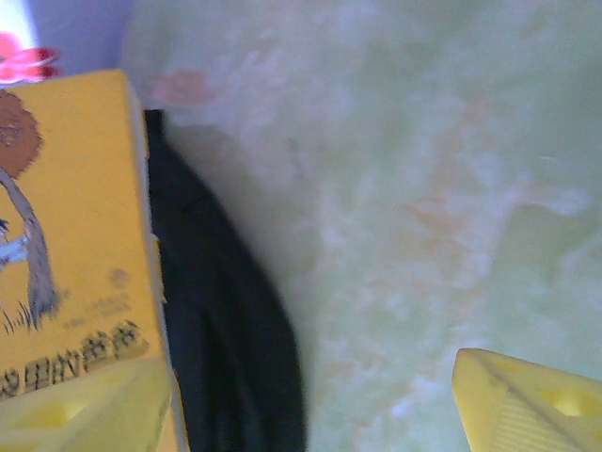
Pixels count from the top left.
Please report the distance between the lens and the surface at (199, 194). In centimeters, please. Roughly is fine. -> 30 cm
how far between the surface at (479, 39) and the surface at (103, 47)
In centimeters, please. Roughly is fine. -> 45 cm
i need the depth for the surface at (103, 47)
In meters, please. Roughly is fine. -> 0.44 m
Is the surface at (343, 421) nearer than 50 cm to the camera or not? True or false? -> true
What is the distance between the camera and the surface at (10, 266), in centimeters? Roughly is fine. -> 18 cm
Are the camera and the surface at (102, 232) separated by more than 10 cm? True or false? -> true
